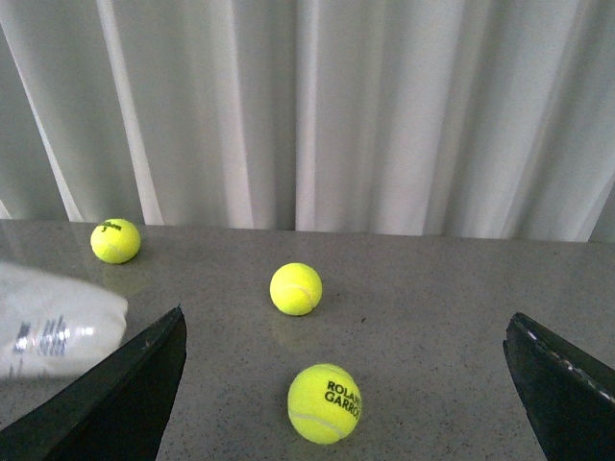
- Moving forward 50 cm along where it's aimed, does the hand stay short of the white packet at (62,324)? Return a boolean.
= False
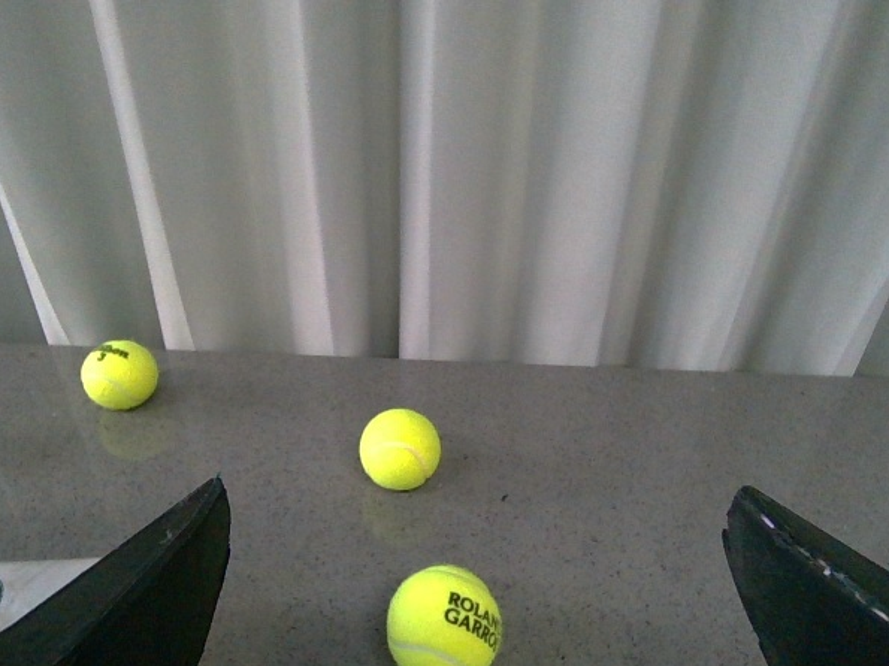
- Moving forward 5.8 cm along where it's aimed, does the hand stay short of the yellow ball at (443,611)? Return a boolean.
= True
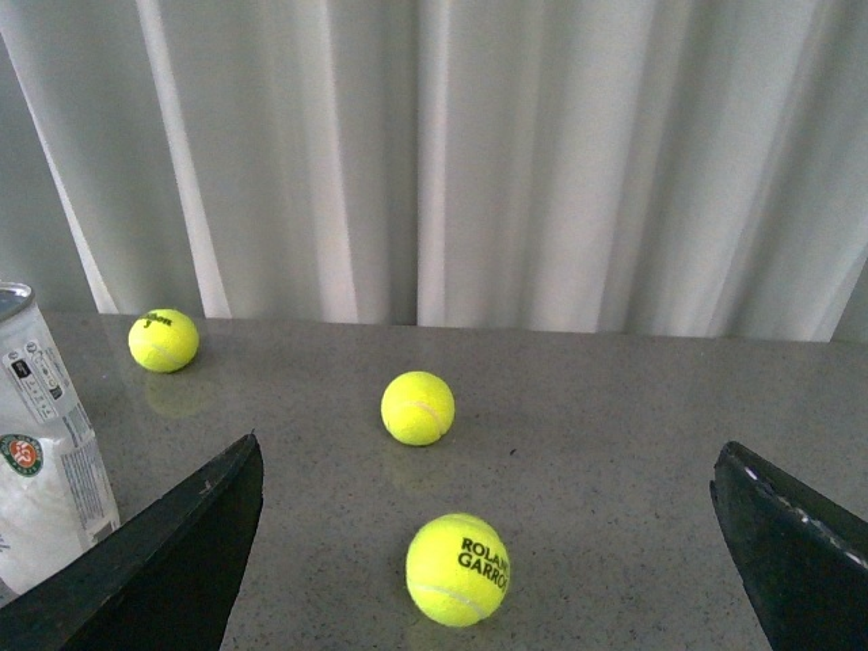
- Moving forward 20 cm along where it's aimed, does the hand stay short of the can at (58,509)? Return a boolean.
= False
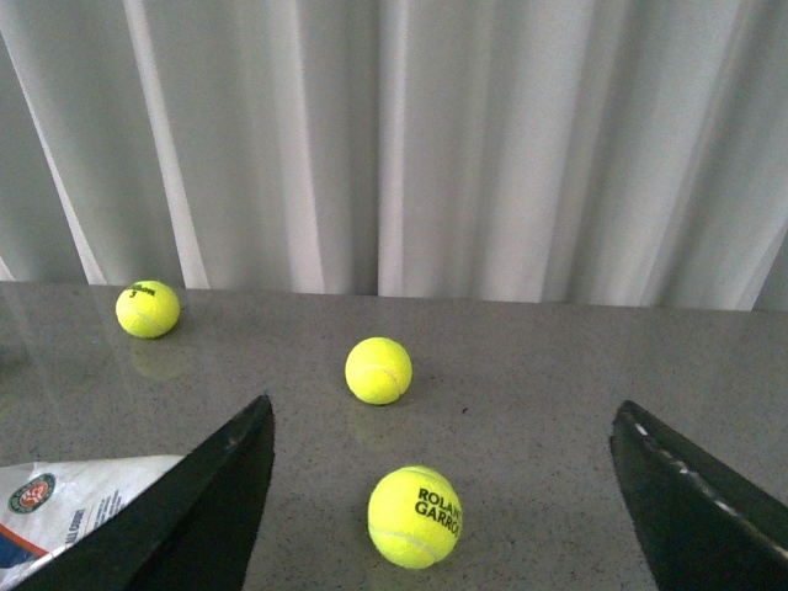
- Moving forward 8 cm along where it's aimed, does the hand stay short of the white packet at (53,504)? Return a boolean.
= True
